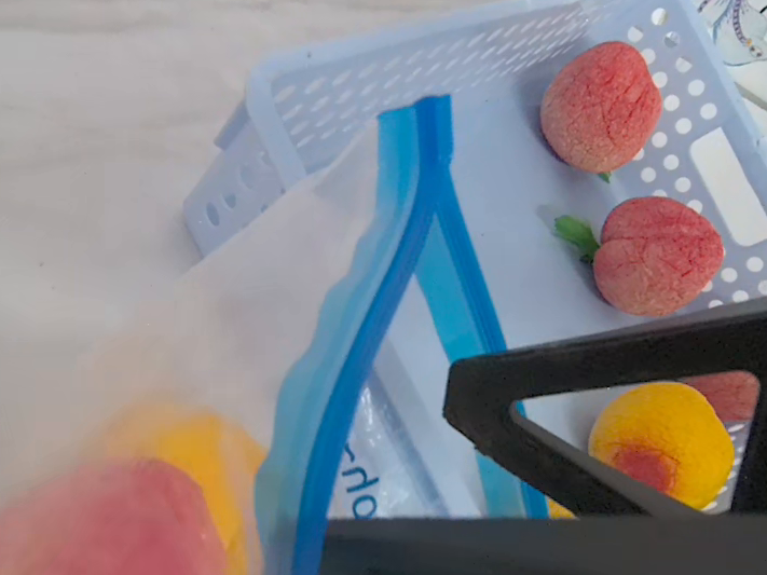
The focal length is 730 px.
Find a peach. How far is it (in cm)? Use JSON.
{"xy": [603, 103], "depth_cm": 39.5}
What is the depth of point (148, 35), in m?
0.303
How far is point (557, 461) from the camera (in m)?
0.152
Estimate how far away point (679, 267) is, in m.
0.379
